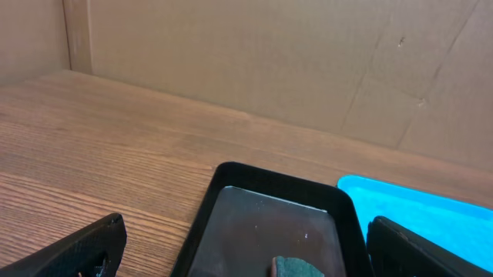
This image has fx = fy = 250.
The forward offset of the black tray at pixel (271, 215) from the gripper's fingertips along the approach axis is 18.8 cm.
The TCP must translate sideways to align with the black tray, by 3.3 cm right.
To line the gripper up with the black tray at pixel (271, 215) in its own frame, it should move 3.3 cm right and 16.9 cm down.
